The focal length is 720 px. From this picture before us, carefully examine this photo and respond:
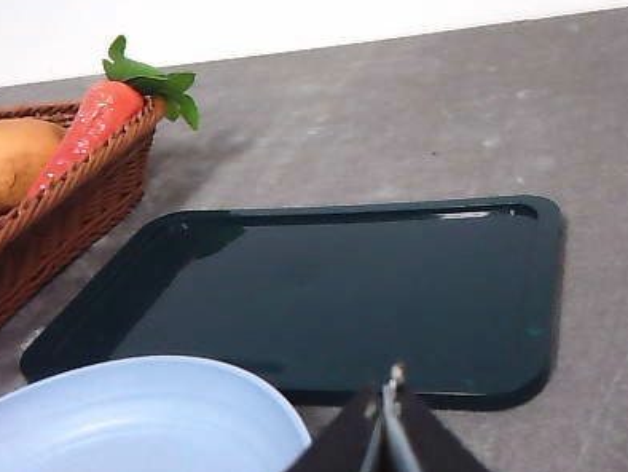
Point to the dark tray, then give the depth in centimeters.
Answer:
(341,289), 37.3 centimeters

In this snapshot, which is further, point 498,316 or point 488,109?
point 488,109

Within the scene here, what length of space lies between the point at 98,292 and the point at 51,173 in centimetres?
9.6

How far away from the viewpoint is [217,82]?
73.8 cm

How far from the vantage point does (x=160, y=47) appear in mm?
811

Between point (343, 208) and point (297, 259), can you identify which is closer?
point (297, 259)

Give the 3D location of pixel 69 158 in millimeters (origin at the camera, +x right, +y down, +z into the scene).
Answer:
(-154, -49, 478)

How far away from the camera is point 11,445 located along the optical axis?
32.8 centimetres

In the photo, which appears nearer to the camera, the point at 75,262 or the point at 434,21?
the point at 75,262

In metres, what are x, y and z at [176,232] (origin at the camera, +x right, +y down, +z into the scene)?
(-0.089, -0.002, 0.478)

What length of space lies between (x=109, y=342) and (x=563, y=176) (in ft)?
0.90

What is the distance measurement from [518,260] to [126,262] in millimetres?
237

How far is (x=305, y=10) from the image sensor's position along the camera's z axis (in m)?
0.74

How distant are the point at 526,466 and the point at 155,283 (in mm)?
248

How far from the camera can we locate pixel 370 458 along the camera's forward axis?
101 millimetres

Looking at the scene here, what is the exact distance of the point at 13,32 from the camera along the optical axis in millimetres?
851

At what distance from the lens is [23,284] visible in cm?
43.1

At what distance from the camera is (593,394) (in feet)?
0.90
